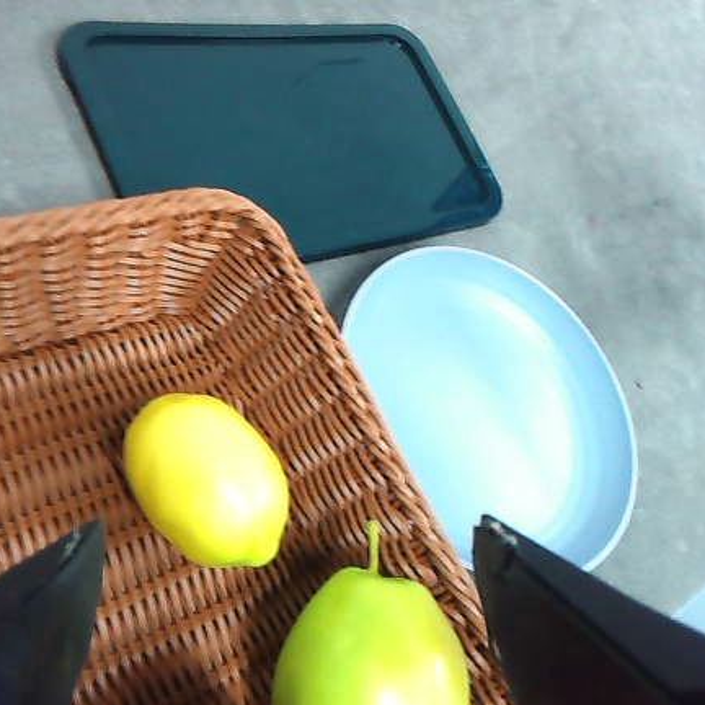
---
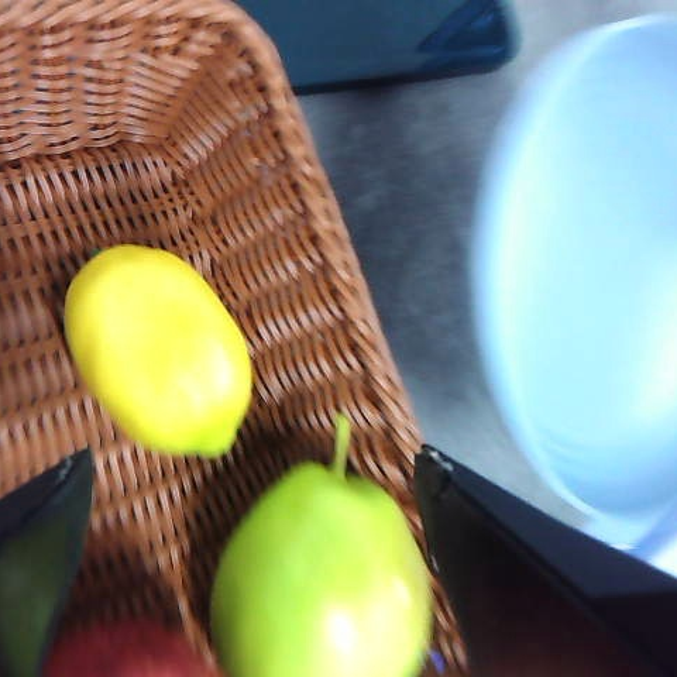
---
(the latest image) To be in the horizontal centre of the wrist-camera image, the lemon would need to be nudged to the right.
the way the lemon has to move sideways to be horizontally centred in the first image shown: right.
